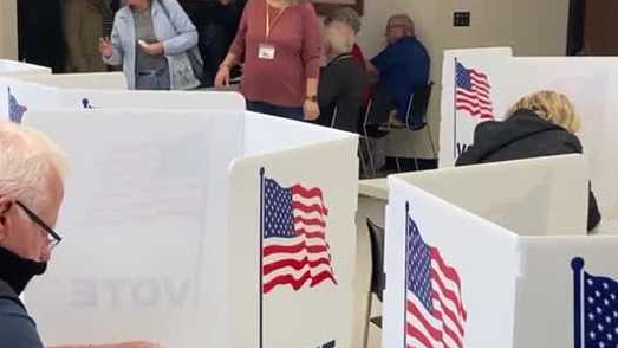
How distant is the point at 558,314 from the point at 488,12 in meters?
8.10

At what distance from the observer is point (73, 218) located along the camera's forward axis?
2222 mm

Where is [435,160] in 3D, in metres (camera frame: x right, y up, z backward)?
(0.90, 0.09, -8.80)

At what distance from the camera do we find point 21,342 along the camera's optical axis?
159cm

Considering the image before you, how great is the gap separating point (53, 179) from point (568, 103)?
2.33 metres

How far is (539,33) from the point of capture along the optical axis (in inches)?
371

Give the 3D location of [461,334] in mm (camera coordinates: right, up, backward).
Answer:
(159, -167, -1270)

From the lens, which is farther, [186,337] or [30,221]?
[186,337]

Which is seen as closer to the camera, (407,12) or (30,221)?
(30,221)

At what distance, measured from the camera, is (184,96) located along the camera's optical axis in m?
2.52

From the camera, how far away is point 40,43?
29.2ft

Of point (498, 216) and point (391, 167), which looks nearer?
point (498, 216)

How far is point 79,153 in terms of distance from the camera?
219 cm

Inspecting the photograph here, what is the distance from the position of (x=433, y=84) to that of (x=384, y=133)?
486mm

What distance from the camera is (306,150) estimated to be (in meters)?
1.81

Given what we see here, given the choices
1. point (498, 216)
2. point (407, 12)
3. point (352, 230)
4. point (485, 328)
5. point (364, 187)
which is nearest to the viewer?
point (485, 328)

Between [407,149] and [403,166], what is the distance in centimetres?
15

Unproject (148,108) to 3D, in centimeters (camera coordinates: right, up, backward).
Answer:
(-32, 13, -241)

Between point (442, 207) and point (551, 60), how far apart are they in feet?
10.3

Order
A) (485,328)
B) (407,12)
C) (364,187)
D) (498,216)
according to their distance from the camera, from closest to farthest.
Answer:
(485,328), (498,216), (364,187), (407,12)

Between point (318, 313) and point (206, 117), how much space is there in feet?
1.71

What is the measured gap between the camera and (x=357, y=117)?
7.95 meters

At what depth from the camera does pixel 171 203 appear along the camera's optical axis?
7.39ft
